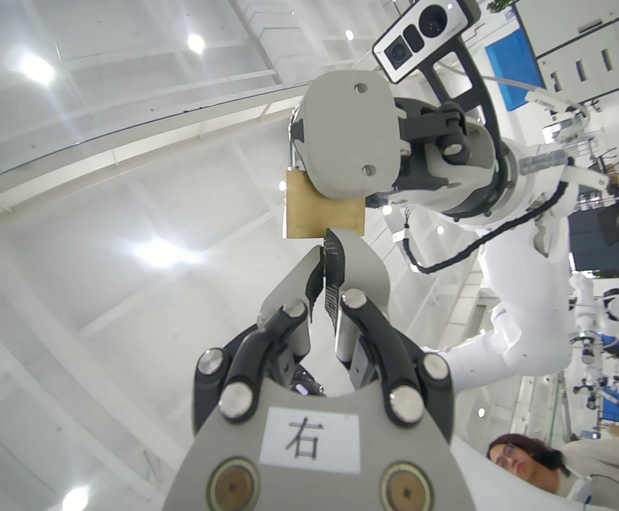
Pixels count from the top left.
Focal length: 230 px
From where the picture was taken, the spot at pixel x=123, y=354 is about 188 centimeters away.
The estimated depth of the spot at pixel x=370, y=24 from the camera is 463 centimeters.
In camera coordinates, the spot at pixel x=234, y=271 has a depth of 259 centimeters.
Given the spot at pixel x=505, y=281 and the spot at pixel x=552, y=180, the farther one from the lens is the spot at pixel x=505, y=281.
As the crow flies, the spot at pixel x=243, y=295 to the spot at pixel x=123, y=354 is 118 centimeters.
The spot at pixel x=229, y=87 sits 292 centimeters from the camera.
